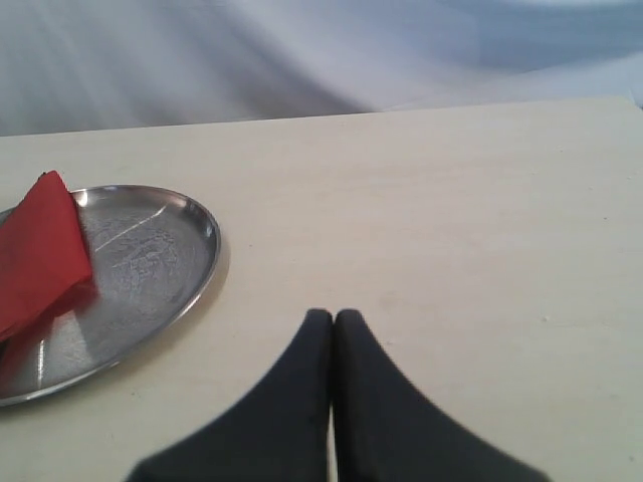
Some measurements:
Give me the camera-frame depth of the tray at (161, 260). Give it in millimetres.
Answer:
433 mm
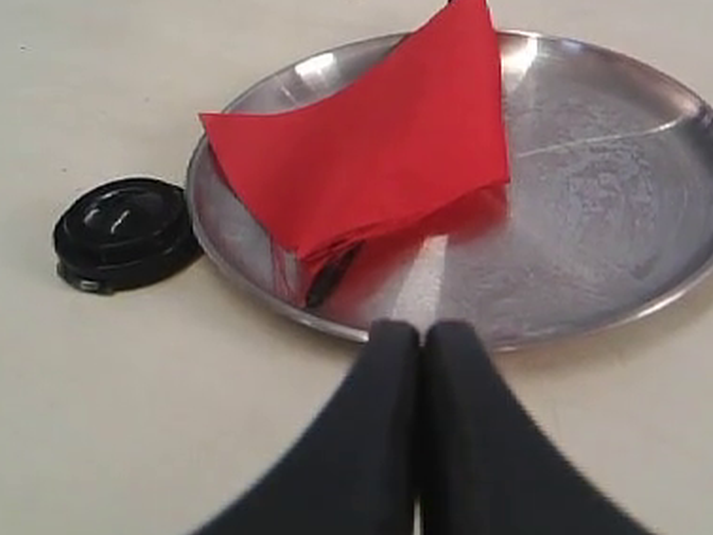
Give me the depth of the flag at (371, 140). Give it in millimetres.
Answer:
448 mm
